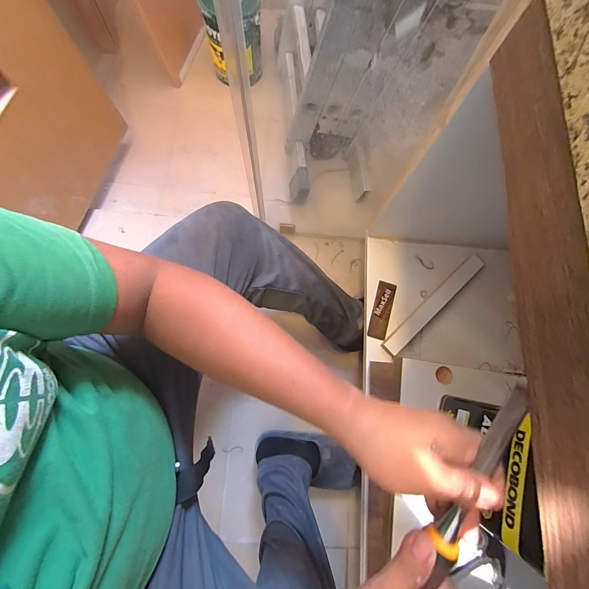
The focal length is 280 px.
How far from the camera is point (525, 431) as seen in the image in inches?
14.06

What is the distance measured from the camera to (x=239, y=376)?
25.3 centimetres

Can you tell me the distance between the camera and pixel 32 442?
0.183 meters

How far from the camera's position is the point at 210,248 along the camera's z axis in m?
0.433

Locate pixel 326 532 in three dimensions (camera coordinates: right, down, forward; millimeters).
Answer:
(74, 560, 653)

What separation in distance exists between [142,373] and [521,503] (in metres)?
0.499

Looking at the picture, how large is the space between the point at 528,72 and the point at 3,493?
0.479 m

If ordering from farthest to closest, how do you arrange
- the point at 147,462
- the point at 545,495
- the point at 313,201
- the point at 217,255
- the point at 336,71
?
the point at 313,201
the point at 336,71
the point at 217,255
the point at 147,462
the point at 545,495

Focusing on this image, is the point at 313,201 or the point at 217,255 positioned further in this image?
the point at 313,201

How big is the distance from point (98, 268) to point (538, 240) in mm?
346

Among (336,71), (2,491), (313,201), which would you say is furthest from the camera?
(313,201)

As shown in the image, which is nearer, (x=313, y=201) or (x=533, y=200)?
(x=533, y=200)

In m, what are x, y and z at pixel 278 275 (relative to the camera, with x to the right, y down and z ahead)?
(-0.029, -0.036, 0.513)

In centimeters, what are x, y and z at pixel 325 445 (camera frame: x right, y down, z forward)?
(6.9, 33.5, 61.6)

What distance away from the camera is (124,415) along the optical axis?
27.1cm

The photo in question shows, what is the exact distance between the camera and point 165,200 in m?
0.855

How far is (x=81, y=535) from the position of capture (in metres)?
0.198

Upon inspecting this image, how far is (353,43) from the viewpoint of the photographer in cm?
56.5

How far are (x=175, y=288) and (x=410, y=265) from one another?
1.830ft

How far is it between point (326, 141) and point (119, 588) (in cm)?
92.5

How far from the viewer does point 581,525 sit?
6.69 inches

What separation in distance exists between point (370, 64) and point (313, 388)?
703 millimetres

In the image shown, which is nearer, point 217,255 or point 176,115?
point 217,255
